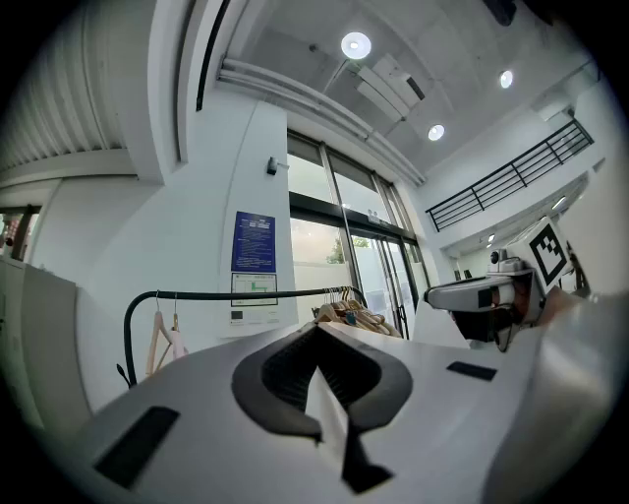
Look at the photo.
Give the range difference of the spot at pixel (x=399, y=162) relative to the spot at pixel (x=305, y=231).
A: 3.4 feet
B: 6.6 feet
B
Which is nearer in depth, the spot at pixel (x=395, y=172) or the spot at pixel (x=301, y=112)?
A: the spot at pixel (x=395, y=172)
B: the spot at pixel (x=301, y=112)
B
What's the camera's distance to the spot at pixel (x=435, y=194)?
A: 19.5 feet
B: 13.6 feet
B
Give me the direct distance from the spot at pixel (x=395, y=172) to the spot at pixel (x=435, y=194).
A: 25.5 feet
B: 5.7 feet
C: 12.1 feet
B
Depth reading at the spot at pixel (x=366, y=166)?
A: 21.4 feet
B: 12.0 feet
B
